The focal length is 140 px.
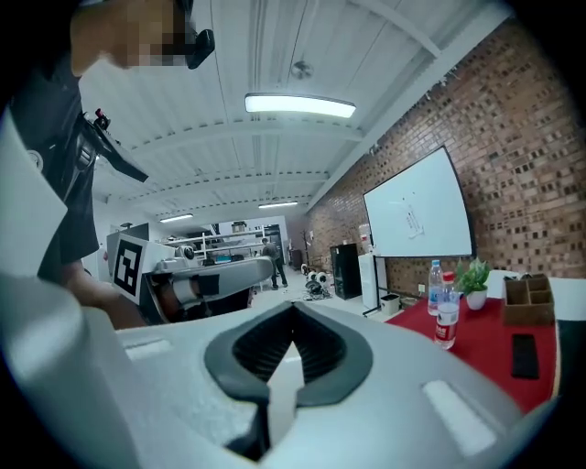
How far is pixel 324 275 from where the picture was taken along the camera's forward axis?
132.17 inches

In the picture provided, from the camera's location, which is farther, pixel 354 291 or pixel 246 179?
pixel 246 179

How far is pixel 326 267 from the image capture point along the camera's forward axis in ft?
11.416

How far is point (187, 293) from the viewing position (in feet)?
0.394

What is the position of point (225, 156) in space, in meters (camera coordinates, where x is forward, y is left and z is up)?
(2.304, 1.301, 1.472)

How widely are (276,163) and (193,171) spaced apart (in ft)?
5.992

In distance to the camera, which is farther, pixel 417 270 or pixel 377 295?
pixel 377 295

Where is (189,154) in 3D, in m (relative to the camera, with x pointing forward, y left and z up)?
(1.954, 1.889, 1.421)

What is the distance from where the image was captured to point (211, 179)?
9.706 ft

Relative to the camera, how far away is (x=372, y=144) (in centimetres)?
185.8

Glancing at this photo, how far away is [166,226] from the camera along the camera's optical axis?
4.216 m

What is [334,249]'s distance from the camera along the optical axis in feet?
9.160

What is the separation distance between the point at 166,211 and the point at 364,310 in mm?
6147

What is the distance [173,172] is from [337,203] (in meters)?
3.760

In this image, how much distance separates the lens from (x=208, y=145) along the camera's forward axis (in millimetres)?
1909

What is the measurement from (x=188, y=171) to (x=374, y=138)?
3.595 m

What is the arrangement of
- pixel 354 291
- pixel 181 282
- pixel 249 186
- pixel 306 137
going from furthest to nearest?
pixel 249 186, pixel 354 291, pixel 306 137, pixel 181 282
